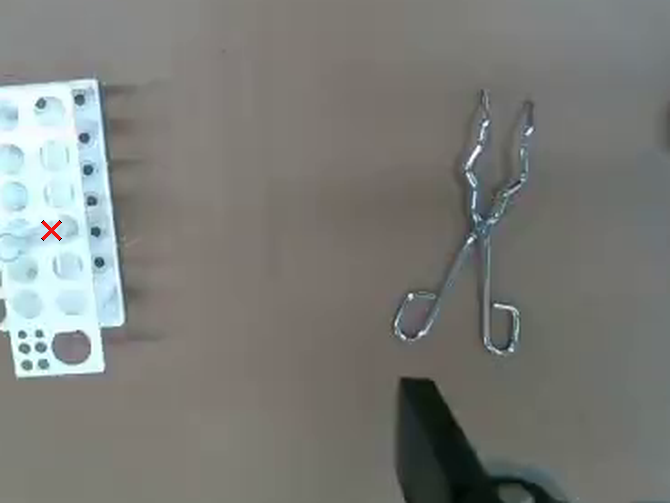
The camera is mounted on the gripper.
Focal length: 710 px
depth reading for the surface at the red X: 0.529 m
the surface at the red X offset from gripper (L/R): Left 0.133 m
